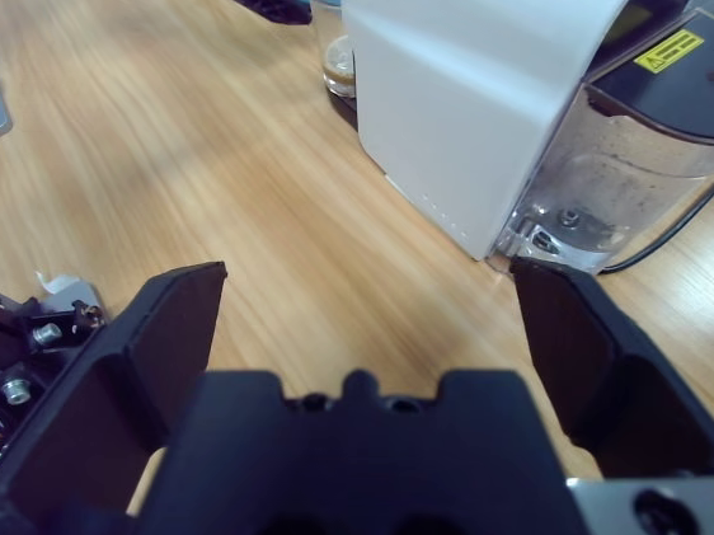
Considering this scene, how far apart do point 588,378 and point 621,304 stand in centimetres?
26.4

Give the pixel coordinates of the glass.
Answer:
(334, 47)

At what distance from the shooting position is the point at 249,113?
16.33 inches

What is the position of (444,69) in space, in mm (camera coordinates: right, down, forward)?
(52, -118, 229)

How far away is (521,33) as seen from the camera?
0.182 metres

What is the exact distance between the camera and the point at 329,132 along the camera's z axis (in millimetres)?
396

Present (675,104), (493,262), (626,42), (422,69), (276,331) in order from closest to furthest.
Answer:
(675,104)
(626,42)
(422,69)
(276,331)
(493,262)

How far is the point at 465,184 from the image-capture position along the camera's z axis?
0.271 meters

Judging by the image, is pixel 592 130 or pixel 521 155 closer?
pixel 592 130

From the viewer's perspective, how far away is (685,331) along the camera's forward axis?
282 millimetres

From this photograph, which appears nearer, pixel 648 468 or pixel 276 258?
pixel 648 468

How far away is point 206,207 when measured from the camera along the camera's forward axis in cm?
35.4

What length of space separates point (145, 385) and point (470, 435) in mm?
64

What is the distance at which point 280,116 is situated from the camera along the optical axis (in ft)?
1.349

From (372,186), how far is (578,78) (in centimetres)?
20.7

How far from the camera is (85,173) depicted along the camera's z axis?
0.380m

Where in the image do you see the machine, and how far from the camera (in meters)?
(475, 73), 0.213 meters

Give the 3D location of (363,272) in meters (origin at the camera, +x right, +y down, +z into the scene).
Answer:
(0.006, 0.004, 0.316)

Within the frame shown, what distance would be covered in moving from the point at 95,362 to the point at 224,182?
32.5 cm
